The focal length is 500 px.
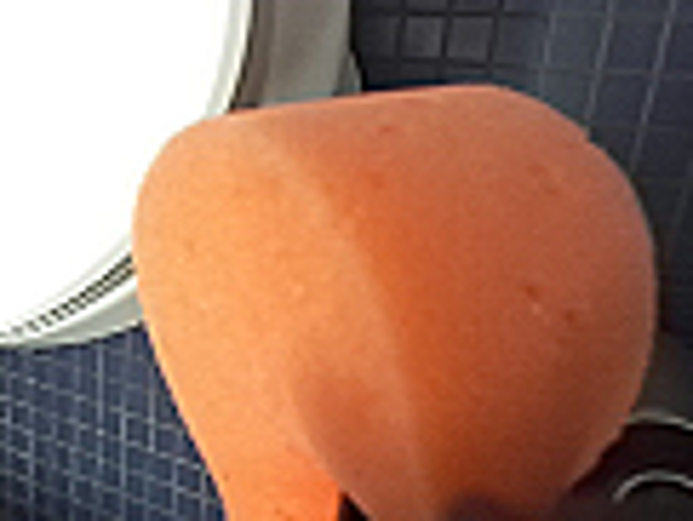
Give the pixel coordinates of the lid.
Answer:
[20, 151]

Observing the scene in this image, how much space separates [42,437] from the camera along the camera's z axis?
82.4 centimetres

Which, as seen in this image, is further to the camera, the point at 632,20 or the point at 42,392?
the point at 42,392

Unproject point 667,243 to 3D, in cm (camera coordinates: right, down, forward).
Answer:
(33.1, -1.7, 53.9)

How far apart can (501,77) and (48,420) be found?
0.863m

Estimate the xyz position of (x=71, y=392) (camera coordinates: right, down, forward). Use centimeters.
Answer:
(-45.4, 21.8, 79.2)

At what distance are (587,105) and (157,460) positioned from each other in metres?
0.764

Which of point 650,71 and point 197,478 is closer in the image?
point 650,71

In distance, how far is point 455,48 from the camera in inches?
22.16

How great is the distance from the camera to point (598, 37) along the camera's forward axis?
524 mm

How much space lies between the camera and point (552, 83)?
1.779 feet

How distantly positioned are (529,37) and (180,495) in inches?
31.17

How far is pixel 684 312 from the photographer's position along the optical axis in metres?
0.542

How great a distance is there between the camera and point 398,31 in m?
0.576

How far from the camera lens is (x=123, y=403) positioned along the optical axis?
2.523 feet

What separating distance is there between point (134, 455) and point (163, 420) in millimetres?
91

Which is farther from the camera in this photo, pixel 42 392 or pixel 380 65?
pixel 42 392

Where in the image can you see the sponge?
(420, 312)

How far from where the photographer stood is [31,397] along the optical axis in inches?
32.16
